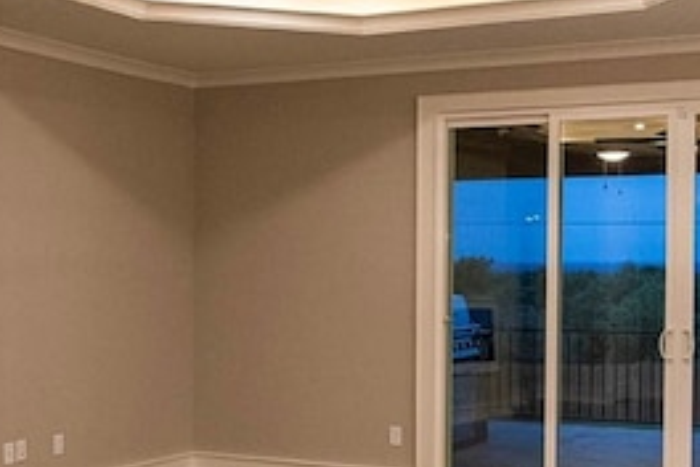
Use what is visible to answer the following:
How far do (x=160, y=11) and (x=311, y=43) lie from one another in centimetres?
103

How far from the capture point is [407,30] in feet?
20.9

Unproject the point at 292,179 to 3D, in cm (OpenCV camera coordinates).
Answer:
(-37, -35, 751)

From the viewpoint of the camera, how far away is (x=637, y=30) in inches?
244

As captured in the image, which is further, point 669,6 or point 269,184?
point 269,184

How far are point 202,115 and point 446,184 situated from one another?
182 centimetres

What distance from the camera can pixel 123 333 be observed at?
23.5 feet

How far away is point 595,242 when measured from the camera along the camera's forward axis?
6.74 metres

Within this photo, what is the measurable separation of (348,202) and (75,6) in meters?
2.31

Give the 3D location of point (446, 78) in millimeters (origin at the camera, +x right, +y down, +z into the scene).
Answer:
(594, -949, 7064)

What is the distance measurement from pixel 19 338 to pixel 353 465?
2264 mm

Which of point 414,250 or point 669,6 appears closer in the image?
point 669,6

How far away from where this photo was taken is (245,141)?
766cm

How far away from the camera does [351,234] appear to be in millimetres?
7344

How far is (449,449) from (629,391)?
118cm

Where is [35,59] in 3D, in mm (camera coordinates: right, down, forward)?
(-1780, -979, 6498)

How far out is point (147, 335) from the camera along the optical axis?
738 centimetres

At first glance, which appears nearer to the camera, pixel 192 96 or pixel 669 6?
pixel 669 6

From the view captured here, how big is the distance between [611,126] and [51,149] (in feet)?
10.7

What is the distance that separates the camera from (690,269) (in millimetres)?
6449

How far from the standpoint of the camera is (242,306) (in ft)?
25.1
